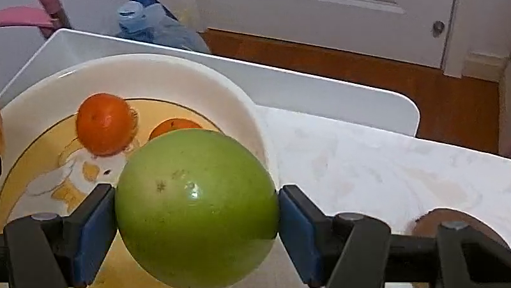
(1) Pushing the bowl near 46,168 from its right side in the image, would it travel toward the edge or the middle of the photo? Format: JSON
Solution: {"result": "the edge"}
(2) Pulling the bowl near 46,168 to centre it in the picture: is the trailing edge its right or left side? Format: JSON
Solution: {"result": "left"}
